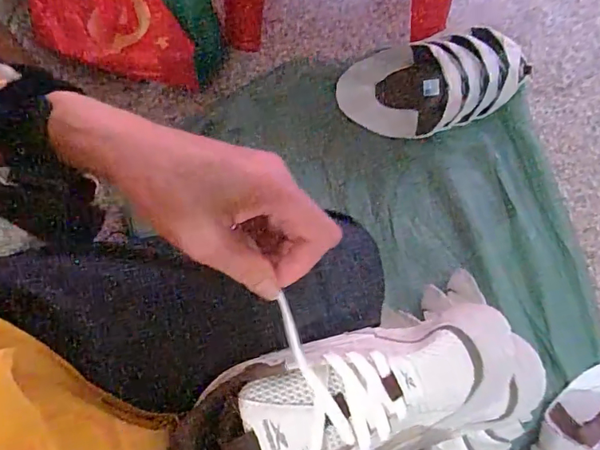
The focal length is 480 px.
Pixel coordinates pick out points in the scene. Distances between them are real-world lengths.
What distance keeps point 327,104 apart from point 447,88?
0.702 ft

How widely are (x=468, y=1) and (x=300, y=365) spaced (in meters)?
0.937

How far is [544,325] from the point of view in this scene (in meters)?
0.728

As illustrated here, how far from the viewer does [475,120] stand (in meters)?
0.832

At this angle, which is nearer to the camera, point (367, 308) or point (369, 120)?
point (367, 308)

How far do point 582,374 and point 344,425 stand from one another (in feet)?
1.927

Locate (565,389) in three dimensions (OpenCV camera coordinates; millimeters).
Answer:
(398, 247, 712)

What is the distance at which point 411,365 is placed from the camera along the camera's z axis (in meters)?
0.311

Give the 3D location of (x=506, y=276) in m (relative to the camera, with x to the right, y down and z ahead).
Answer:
(0.324, 0.081, 0.746)

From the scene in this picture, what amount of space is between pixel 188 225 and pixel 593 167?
835mm

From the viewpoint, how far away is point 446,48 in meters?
0.779

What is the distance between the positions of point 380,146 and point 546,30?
1.352ft

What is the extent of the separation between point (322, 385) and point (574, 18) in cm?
95.7

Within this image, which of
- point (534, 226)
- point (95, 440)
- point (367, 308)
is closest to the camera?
point (95, 440)

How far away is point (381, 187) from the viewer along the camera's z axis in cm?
83.4

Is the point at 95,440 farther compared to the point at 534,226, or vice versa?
the point at 534,226

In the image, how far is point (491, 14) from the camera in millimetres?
943

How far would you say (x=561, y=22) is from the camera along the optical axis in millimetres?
927

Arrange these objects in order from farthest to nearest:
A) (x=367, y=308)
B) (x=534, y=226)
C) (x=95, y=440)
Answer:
(x=534, y=226) → (x=367, y=308) → (x=95, y=440)

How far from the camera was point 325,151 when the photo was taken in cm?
87.8

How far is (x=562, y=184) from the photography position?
0.819 m

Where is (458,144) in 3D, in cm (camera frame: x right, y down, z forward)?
(27.6, -14.0, 82.8)

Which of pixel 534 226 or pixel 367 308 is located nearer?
pixel 367 308
